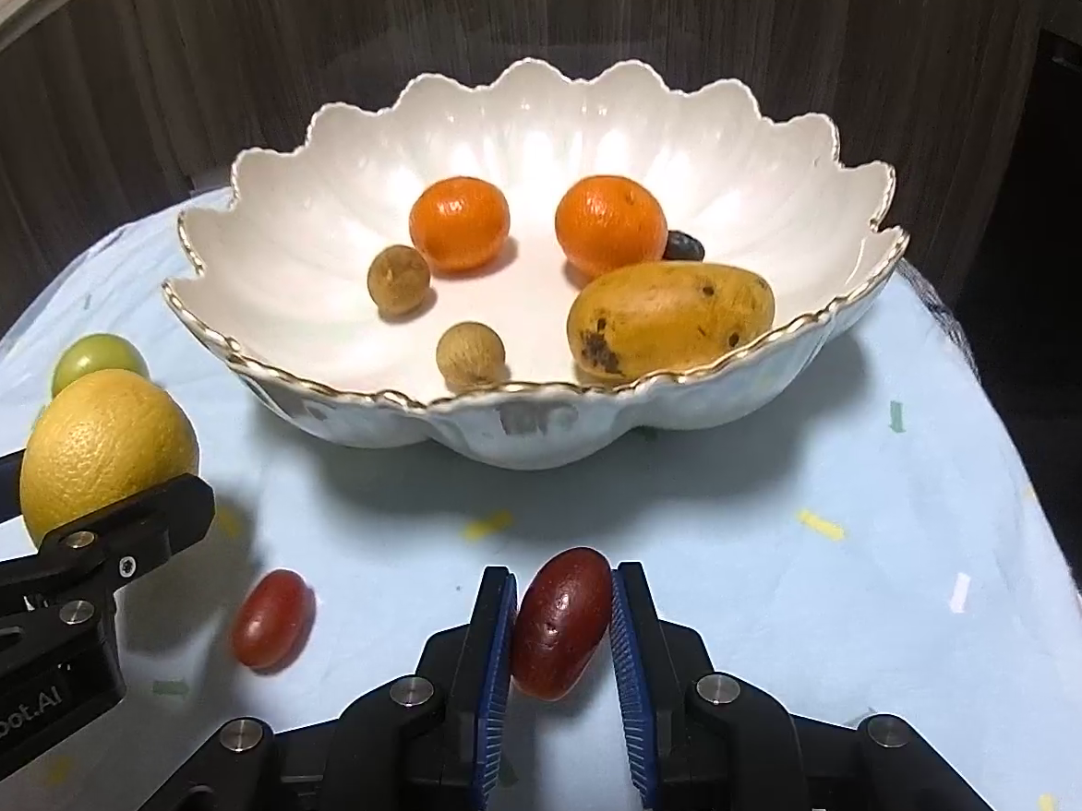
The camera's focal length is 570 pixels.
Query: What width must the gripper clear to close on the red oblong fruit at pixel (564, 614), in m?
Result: approx. 0.018m
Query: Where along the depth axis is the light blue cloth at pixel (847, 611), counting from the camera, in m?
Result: approx. 0.138m
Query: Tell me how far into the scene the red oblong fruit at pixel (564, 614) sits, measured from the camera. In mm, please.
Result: approx. 107mm
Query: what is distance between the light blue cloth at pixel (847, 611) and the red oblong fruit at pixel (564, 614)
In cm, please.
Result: approx. 8.5cm
